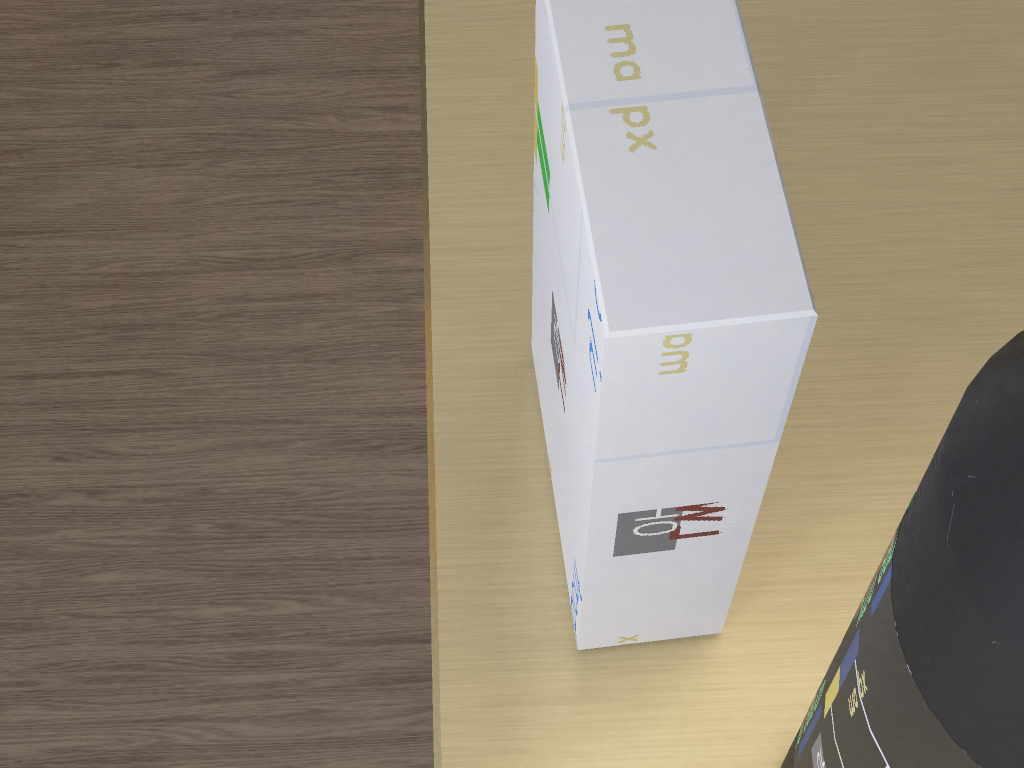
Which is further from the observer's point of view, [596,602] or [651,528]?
[596,602]

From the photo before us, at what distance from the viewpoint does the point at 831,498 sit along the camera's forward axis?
1.446 feet

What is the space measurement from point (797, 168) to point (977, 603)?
286 millimetres

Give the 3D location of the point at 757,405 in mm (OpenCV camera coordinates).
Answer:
(47, 4, 312)

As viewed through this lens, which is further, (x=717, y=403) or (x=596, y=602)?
(x=596, y=602)

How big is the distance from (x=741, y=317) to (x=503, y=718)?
0.165 m

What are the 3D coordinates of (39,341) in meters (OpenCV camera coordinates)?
(-0.420, -0.038, 1.442)

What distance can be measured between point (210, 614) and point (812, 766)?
3.375 feet

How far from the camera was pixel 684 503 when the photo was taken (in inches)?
13.68

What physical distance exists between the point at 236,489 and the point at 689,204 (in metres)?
1.113

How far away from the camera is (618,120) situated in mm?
305

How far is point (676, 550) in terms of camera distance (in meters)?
0.370

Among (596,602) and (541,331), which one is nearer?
(596,602)

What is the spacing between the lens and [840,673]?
311 mm

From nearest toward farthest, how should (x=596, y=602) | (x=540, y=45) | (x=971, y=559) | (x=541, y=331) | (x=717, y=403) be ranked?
(x=971, y=559) → (x=717, y=403) → (x=540, y=45) → (x=596, y=602) → (x=541, y=331)

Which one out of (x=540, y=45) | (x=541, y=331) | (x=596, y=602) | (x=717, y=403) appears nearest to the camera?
(x=717, y=403)

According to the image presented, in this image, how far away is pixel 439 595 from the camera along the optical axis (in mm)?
428

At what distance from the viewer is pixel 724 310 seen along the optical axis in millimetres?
285

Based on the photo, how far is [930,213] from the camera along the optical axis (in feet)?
1.597

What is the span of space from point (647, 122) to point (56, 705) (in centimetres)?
108.9

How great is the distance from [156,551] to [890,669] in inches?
44.61

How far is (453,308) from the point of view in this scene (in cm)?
47.1

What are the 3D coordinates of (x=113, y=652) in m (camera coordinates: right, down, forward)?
(-0.319, 0.215, 1.299)
